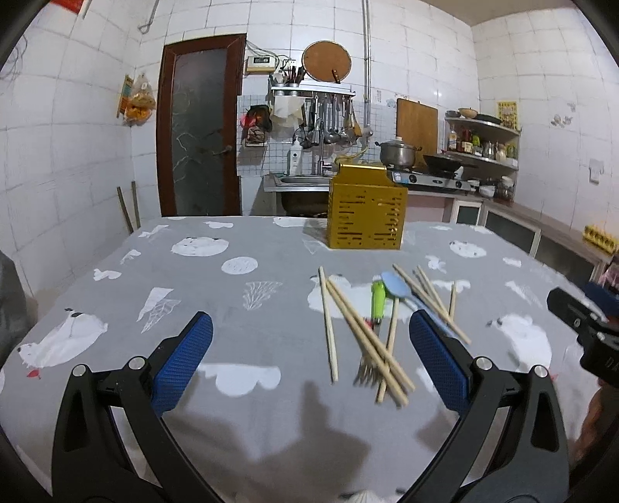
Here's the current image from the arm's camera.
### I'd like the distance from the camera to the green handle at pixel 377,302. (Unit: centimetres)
It's about 29.8 cm away.

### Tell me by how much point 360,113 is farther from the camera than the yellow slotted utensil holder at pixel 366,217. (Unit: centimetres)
I'd say 112.2 cm.

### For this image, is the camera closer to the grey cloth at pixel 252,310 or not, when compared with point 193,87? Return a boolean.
True

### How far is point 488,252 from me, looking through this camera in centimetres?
47.0 cm from the camera.

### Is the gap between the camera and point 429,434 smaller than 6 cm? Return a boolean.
False

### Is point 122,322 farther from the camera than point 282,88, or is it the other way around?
I'd go with point 282,88.

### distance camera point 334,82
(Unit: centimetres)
Maybe 144.7 cm.

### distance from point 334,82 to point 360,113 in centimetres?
Looks like 31.1 cm.

